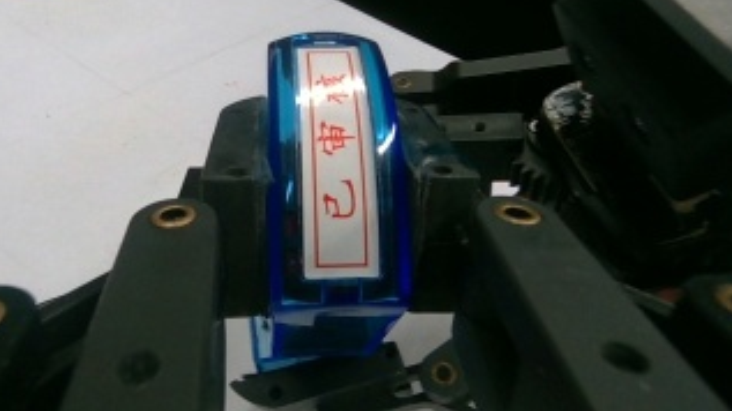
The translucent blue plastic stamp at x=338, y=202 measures 2.4 cm across.
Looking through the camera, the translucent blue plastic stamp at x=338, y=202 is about 8.7 cm away.
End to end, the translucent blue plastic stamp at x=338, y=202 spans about 6.7 cm.
